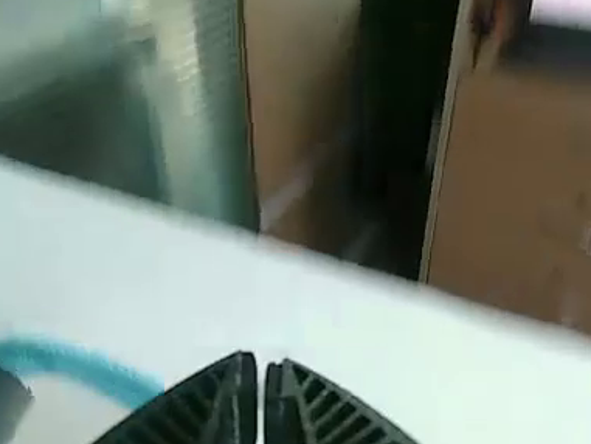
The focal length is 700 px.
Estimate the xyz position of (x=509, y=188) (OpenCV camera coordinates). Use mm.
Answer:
(357, -55, 1189)

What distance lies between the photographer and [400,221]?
173.2cm

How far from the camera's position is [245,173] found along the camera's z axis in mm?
1258

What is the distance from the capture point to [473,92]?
3.679 ft

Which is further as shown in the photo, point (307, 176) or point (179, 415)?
point (307, 176)

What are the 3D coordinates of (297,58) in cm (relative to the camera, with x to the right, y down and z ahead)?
(0.2, -28.7, 125.9)

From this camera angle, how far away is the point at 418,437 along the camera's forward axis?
39.9 centimetres

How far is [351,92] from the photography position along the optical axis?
148.0 cm

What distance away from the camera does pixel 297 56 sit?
49.52 inches

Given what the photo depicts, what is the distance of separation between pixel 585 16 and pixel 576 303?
482 mm

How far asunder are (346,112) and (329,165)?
11.5cm

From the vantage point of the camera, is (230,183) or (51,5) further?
(230,183)

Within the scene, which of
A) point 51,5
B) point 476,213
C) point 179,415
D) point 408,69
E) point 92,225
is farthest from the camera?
point 408,69

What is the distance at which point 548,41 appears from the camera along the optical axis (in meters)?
1.140

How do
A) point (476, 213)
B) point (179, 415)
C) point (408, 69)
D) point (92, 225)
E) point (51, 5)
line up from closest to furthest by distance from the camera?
1. point (179, 415)
2. point (92, 225)
3. point (51, 5)
4. point (476, 213)
5. point (408, 69)

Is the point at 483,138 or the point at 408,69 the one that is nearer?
the point at 483,138

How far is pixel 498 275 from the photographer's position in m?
1.286

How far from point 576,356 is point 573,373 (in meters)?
0.015

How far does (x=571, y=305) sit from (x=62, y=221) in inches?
38.05

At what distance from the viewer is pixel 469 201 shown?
4.049ft

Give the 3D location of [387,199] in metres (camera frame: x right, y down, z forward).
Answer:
(0.233, -0.057, 1.804)

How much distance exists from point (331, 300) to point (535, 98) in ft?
2.367

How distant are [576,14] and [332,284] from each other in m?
0.890
